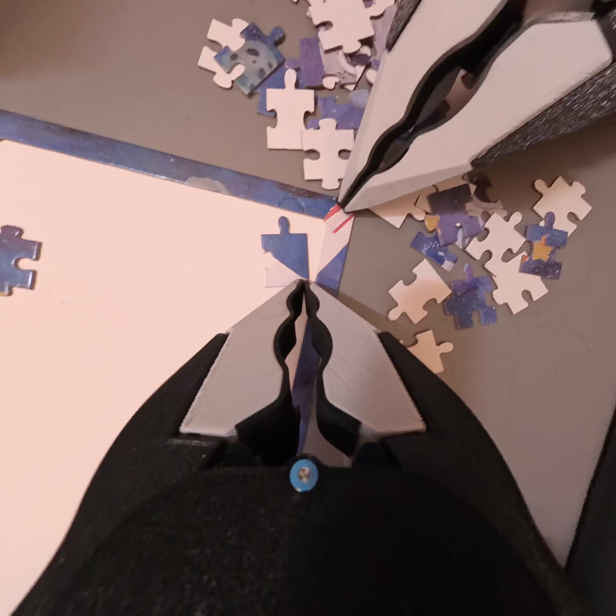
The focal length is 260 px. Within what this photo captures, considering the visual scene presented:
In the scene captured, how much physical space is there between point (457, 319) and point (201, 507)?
0.546 feet

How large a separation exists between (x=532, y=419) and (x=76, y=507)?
0.28m

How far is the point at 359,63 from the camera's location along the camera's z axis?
15.3 centimetres

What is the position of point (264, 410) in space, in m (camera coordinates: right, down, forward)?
(-0.012, 0.027, 0.068)

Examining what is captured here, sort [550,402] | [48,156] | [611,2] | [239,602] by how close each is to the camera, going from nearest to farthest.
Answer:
[239,602] → [611,2] → [48,156] → [550,402]

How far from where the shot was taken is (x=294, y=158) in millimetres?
154

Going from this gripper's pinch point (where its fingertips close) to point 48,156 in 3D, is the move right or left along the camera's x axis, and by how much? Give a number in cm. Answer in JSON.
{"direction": "left", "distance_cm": 14.4}

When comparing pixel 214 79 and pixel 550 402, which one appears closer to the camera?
pixel 214 79

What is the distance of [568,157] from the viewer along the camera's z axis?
6.56 inches

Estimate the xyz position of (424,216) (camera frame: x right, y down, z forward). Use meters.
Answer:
(0.072, -0.056, 0.159)

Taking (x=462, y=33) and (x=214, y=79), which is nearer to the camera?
(x=462, y=33)

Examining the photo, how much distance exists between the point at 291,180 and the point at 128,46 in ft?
0.38

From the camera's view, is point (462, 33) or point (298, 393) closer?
point (462, 33)

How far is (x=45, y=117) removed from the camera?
14.2 centimetres

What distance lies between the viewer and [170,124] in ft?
0.48

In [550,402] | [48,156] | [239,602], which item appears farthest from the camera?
[550,402]

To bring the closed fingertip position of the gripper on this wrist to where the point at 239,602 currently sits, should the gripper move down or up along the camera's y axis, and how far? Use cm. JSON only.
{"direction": "down", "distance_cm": 5.7}

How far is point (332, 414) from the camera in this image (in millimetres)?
70

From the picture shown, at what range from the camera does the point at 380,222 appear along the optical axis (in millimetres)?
159

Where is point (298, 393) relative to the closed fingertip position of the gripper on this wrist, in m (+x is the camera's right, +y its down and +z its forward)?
(-0.006, 0.067, 0.005)

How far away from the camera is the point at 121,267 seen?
5.81 inches

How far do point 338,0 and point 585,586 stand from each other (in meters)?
0.39

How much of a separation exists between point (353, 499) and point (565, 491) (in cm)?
22.5

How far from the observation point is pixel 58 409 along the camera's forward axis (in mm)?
147

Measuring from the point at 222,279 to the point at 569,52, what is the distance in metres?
0.16

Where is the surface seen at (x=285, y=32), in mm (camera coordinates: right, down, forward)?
(-13, -161, 151)

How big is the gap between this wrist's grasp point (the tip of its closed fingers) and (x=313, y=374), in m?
0.06
